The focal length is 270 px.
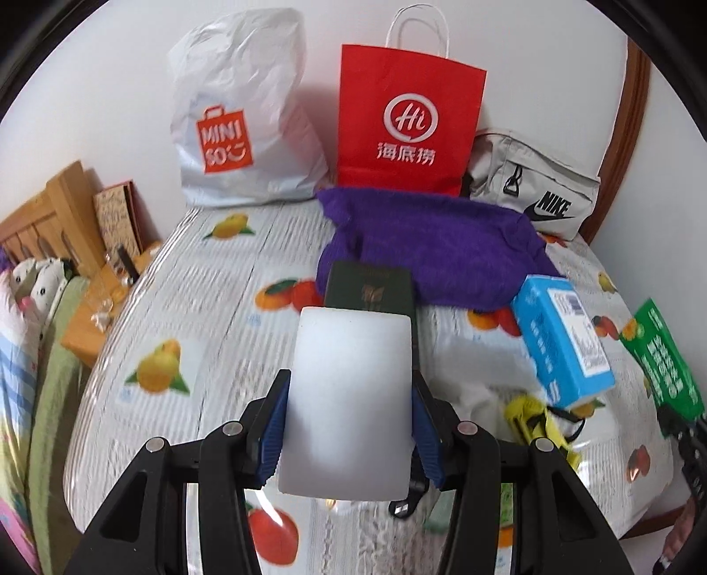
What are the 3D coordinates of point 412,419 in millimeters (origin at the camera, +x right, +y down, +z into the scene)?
(25, 45, 100)

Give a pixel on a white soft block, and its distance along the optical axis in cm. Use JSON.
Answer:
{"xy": [348, 398], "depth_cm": 10.1}

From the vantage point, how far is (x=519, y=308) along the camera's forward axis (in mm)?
289

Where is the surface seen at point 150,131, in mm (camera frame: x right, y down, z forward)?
(-459, -408, 400)

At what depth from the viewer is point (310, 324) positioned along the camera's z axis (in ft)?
0.376

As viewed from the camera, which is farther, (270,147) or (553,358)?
(270,147)

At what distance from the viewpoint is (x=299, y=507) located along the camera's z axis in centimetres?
16.5

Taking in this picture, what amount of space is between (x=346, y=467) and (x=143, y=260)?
0.764 m

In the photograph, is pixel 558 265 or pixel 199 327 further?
pixel 558 265

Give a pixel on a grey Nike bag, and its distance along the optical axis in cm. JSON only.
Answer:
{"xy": [535, 186], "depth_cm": 38.7}

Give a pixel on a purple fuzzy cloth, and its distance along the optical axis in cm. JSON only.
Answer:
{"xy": [437, 247], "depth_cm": 37.1}

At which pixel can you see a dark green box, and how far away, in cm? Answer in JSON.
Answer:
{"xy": [369, 290], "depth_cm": 23.0}

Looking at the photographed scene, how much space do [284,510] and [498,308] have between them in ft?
1.036

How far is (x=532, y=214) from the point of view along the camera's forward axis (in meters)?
0.424

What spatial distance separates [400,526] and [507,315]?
27.2 centimetres

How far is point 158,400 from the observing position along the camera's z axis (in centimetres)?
20.4

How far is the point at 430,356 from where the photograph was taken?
0.265m

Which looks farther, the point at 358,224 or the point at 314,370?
the point at 358,224

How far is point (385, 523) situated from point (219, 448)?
0.175 m

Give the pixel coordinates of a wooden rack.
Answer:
(53, 212)

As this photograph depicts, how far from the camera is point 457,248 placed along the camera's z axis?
375mm

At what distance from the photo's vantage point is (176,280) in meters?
0.304

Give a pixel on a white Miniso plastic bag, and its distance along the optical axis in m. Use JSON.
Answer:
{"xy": [238, 124], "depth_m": 0.280}
